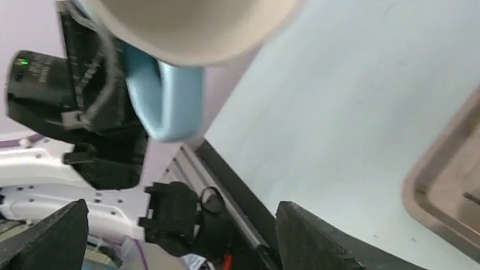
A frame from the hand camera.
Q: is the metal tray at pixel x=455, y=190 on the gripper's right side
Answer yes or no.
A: Yes.
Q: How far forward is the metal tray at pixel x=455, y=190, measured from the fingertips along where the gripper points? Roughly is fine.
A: 13 centimetres.
